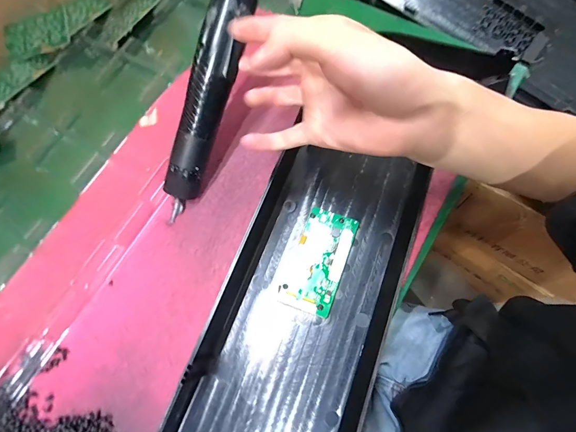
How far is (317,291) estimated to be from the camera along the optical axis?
27.8 centimetres

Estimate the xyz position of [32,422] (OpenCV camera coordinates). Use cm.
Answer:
(-21.7, 17.7, 28.1)

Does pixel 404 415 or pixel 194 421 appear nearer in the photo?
pixel 194 421

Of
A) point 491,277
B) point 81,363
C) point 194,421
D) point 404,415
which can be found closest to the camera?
point 194,421

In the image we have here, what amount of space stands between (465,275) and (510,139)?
878 mm

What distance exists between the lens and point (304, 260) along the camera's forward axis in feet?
0.950

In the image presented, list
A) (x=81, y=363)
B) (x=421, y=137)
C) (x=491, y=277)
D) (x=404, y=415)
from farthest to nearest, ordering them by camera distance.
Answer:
1. (x=491, y=277)
2. (x=404, y=415)
3. (x=81, y=363)
4. (x=421, y=137)

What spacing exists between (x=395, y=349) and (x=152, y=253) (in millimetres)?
328

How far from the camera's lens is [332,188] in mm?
318

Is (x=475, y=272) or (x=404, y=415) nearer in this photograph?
(x=404, y=415)

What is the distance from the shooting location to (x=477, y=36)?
0.410 metres

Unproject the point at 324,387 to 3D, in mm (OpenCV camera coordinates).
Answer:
(32, 148, 262)

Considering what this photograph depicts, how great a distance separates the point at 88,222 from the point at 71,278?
0.059 m

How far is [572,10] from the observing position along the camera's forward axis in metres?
0.372

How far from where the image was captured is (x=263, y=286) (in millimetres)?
292

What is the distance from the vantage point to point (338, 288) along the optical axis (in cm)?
28.0

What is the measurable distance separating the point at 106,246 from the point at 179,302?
0.325 ft

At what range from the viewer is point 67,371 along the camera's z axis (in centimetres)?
29.5

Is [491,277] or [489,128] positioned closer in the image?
[489,128]

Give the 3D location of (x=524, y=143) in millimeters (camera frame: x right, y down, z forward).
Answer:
(167, -51, 207)

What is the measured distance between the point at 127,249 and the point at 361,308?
23.9 cm

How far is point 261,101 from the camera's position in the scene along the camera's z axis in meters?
0.258

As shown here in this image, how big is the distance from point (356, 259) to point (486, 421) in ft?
0.722
